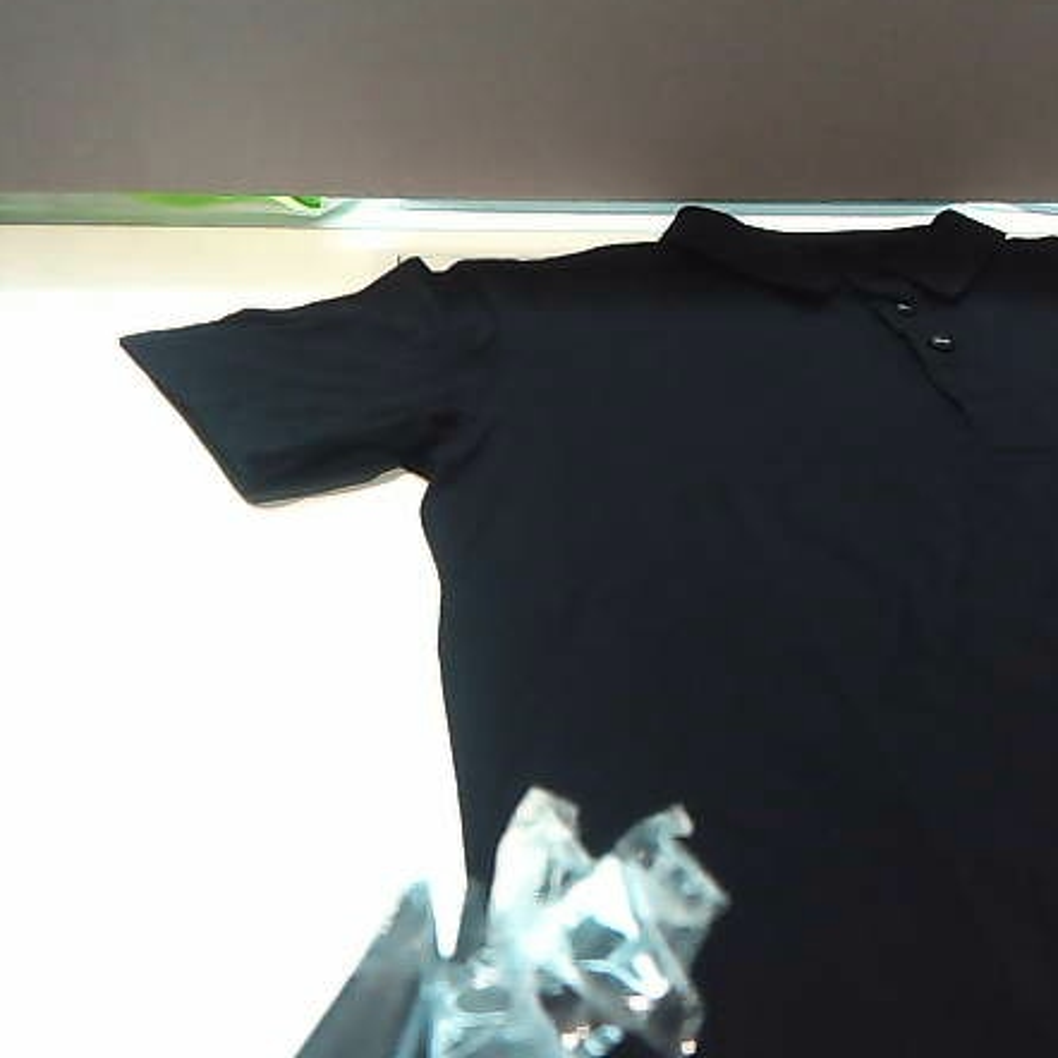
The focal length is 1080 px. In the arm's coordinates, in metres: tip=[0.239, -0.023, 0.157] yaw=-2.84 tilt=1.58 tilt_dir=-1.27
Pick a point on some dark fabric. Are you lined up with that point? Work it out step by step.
Dark fabric: at (829, 542)
Spot straight below the gripper: below the picture
Gap right in the picture: about 0.108 m
Gap up in the picture: about 0.268 m
Picture right, in the arm's axes = (cos(yaw), sin(yaw)) = (cos(-2.84), sin(-2.84)) = (-0.955, -0.297)
Picture up, in the arm's axes = (-sin(yaw), cos(yaw)) = (0.297, -0.955)
Move = gap right * picture right + gap up * picture up = 0.108 * (-0.955, -0.297) + 0.268 * (0.297, -0.955) = (-0.024, -0.288) m
Target = tip + move = (0.239, -0.023) + (-0.024, -0.288) = (0.215, -0.311) m
Length of the move = sqrt((-0.024)^2 + (-0.288)^2) = 0.289 m
Lined up (within 0.02 m)? 0.289 >= 0.02, so no
